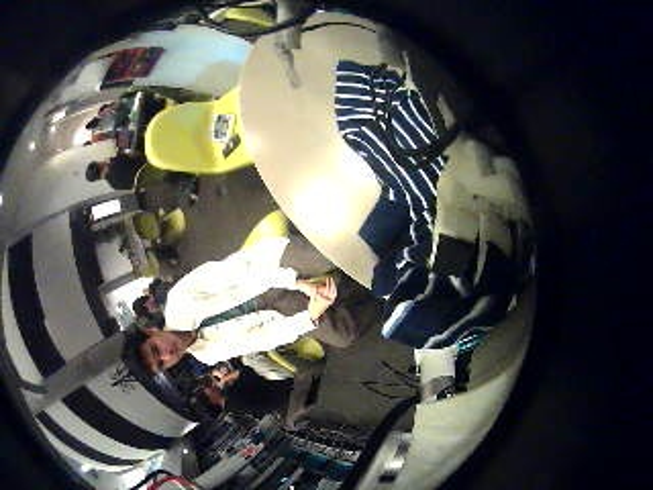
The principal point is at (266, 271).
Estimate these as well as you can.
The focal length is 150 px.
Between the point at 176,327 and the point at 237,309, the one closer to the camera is the point at 176,327.
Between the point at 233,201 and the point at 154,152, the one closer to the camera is the point at 154,152.
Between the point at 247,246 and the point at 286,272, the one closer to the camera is the point at 286,272.
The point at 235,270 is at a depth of 658 millimetres.
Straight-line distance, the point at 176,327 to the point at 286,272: 520 millimetres.
